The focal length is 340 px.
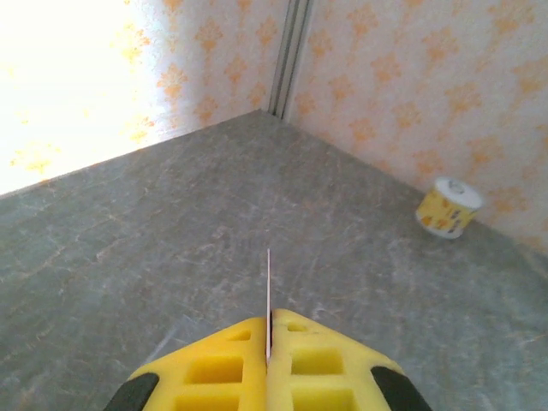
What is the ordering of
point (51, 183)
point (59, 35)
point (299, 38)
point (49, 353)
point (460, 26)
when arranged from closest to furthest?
point (49, 353) < point (59, 35) < point (51, 183) < point (460, 26) < point (299, 38)

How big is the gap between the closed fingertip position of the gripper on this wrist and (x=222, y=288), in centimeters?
28.2

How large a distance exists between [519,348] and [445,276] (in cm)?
10.7

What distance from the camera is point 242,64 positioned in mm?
630

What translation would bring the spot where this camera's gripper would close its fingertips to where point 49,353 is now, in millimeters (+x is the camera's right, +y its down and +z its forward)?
(-188, 89, 188)

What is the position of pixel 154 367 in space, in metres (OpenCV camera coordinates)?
(-0.022, 0.031, 0.064)

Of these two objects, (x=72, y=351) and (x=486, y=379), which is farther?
(x=486, y=379)

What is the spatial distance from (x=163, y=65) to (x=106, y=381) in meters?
0.42

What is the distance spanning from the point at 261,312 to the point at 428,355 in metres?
0.18

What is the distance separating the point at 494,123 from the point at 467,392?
40.9 centimetres

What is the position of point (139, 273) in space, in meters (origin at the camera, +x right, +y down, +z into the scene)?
(-0.139, 0.072, 0.359)

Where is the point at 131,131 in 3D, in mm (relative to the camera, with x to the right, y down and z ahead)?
(-212, -115, 514)

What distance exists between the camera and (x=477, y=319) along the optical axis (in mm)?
397

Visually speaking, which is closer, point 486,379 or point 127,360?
point 127,360

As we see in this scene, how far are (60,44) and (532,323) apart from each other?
651 millimetres

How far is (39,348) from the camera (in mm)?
283

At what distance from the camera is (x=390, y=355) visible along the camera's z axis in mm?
340

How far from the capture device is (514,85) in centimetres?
49.5

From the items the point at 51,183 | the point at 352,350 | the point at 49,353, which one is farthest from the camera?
the point at 51,183

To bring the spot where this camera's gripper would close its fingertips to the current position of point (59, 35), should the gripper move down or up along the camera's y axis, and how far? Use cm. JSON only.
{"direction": "up", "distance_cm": 22.7}

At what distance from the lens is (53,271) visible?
0.34 meters

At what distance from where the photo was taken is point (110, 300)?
329 mm

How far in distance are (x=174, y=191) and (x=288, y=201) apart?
0.548 feet

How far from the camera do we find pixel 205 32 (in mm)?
526

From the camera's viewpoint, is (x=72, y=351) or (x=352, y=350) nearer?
(x=352, y=350)

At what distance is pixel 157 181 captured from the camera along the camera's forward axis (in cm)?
48.6

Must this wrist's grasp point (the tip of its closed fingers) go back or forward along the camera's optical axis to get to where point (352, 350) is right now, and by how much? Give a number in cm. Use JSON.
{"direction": "back", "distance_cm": 2.4}
